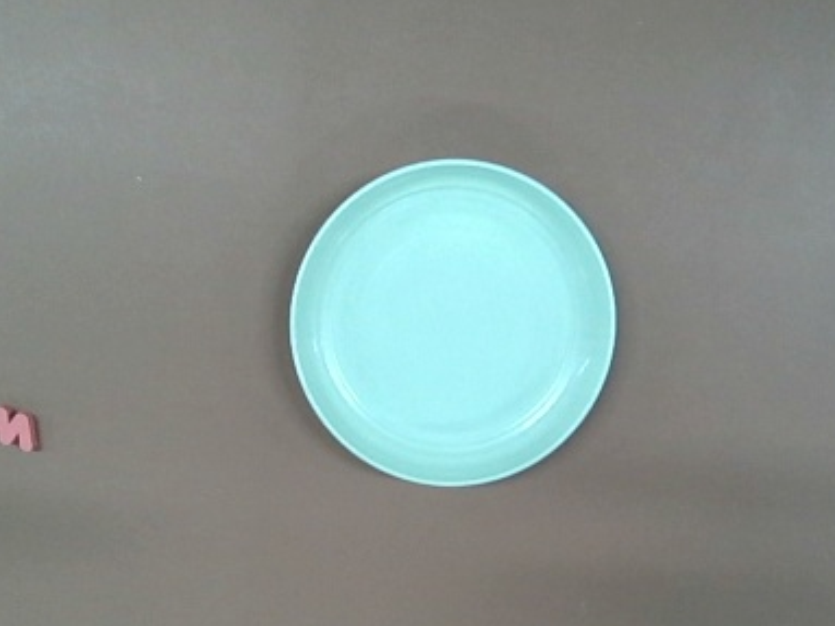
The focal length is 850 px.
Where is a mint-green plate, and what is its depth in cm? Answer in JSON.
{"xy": [450, 317], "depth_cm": 53.3}
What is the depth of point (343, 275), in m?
0.523
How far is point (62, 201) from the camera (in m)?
0.521
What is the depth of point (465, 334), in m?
0.536
